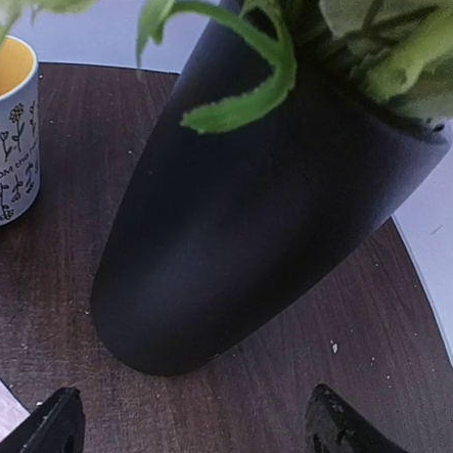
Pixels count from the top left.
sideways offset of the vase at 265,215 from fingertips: 19 mm right
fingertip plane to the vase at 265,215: 22 mm
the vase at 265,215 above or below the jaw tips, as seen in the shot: above
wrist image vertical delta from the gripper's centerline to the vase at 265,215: 52 mm up
